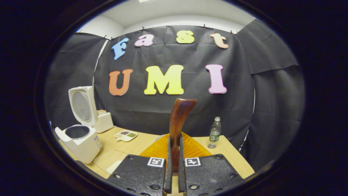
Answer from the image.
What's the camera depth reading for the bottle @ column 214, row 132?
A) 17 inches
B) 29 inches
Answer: A) 17 inches
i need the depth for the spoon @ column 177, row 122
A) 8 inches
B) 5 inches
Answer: B) 5 inches
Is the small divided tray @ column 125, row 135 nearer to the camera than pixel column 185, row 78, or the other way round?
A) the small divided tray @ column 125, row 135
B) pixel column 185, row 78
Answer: A) the small divided tray @ column 125, row 135
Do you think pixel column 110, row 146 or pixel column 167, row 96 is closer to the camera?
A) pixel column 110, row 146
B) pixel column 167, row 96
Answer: A) pixel column 110, row 146
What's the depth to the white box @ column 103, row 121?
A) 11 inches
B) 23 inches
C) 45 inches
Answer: B) 23 inches
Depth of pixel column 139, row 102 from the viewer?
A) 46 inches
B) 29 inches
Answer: B) 29 inches
